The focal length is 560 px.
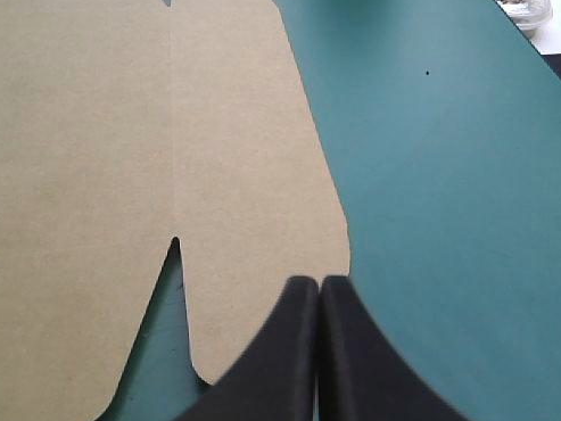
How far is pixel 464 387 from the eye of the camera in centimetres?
27.9

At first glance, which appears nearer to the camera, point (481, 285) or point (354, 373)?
point (354, 373)

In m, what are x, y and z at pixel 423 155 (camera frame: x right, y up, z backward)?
(0.103, 0.039, -0.396)

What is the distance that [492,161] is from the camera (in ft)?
1.30

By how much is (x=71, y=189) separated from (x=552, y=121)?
354mm

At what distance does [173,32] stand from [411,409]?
0.46 metres

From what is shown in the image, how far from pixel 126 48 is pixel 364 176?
227 mm

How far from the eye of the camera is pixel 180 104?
0.41 meters

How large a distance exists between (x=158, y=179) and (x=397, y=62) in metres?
0.24

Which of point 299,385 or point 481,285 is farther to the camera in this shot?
point 481,285

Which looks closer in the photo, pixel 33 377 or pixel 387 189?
pixel 33 377

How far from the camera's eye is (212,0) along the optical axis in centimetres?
52.9

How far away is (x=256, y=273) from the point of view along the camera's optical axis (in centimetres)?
31.4

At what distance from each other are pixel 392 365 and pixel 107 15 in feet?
1.58

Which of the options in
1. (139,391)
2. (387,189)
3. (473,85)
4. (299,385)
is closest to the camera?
(299,385)

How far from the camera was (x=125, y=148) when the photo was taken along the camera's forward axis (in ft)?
1.23

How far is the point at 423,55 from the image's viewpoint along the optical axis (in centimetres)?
49.0

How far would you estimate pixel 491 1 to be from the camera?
1.869 ft

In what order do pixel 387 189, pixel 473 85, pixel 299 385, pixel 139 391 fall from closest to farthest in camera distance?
pixel 299 385 < pixel 139 391 < pixel 387 189 < pixel 473 85

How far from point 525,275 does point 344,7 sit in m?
0.34

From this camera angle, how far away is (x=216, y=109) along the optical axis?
41.1 cm

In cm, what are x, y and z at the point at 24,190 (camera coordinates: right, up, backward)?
(-15.3, 1.3, -34.8)

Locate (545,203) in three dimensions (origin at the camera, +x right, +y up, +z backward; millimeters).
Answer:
(176, 5, -367)
